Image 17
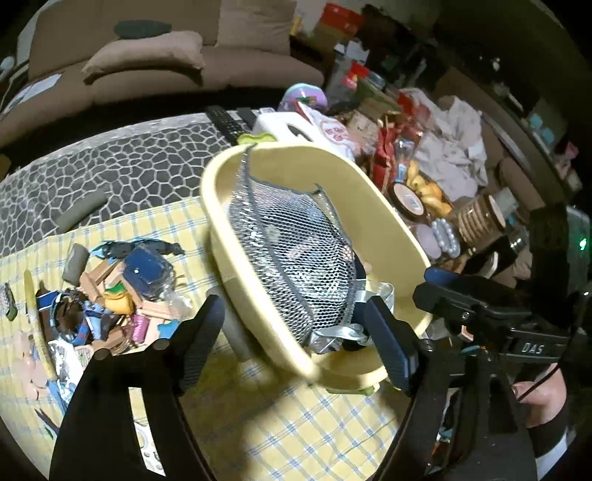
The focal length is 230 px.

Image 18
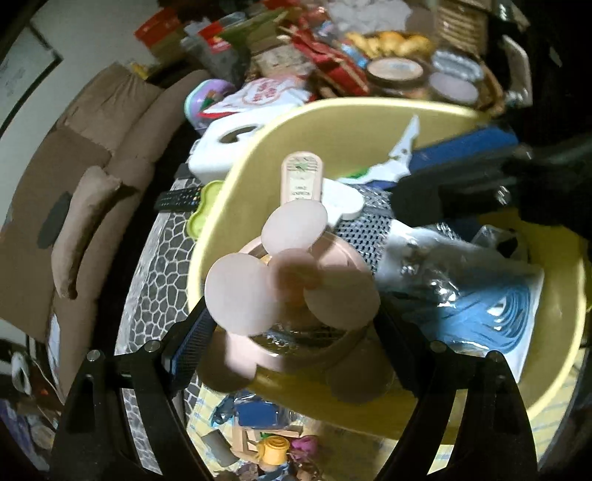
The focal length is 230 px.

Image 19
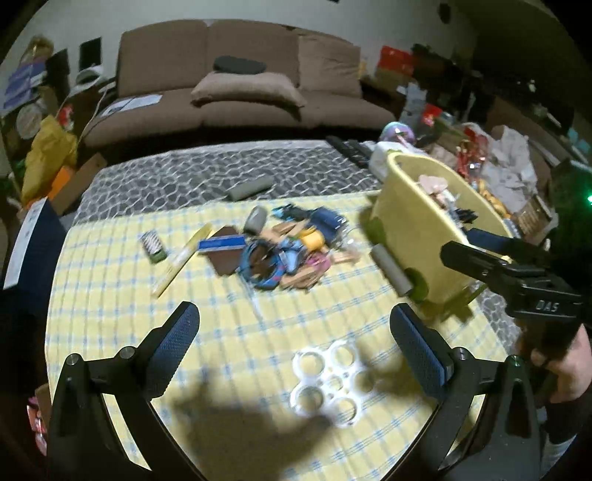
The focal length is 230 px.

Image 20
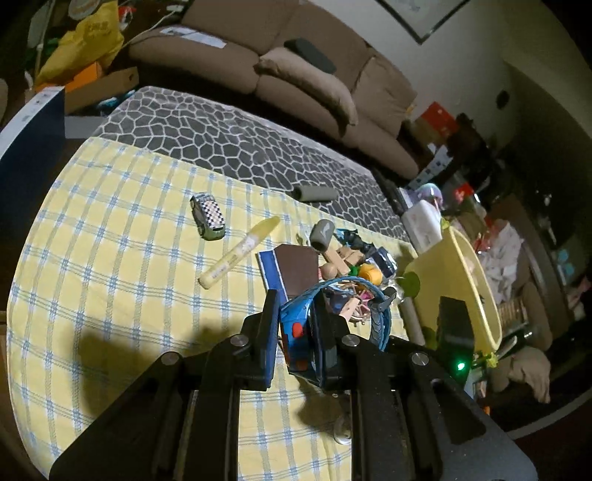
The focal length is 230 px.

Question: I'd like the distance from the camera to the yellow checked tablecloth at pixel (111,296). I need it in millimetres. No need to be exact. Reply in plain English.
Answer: The camera is 153 mm from the yellow checked tablecloth at pixel (111,296).

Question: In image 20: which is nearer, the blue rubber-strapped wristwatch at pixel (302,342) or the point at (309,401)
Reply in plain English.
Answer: The blue rubber-strapped wristwatch at pixel (302,342) is in front.

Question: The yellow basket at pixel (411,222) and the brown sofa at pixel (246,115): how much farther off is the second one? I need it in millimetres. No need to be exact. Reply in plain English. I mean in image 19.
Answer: The brown sofa at pixel (246,115) is 608 mm farther back.

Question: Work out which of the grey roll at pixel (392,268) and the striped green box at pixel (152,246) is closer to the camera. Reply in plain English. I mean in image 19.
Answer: Closer: the striped green box

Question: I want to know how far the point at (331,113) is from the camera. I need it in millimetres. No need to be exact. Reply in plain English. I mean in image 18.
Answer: The depth is 164 mm.

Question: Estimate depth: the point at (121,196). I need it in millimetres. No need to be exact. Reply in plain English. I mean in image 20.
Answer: Roughly 206 mm from the viewpoint.

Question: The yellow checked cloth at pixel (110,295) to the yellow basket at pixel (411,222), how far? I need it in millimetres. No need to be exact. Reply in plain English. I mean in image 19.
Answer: It comes to 448 mm.

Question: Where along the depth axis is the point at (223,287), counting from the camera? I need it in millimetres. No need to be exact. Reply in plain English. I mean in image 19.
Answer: The depth is 293 mm.

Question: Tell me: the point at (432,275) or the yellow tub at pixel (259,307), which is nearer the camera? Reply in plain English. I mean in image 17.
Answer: The yellow tub at pixel (259,307) is nearer.

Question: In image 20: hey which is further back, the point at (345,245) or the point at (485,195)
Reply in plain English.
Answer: It would be the point at (485,195).

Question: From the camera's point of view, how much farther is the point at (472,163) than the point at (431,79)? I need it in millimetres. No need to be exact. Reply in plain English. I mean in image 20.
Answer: Estimated 642 mm.

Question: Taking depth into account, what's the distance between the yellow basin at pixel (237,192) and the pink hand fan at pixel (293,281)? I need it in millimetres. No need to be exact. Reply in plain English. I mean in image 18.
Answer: That's roughly 98 mm.

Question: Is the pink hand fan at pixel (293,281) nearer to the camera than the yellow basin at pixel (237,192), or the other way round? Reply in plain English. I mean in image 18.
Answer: It's the pink hand fan.

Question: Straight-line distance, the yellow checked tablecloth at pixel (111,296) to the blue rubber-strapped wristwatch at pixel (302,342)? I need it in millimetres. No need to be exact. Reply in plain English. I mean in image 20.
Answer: About 176 mm.

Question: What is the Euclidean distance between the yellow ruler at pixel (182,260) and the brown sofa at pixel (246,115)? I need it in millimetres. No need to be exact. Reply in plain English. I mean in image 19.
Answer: Looks like 857 mm.

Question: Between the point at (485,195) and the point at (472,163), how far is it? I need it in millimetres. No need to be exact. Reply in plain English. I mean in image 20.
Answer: The distance is about 499 mm.

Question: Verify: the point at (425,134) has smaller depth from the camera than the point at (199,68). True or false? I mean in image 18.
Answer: True

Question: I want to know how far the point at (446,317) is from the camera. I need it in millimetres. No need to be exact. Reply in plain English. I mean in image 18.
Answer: Depth: 108 mm.

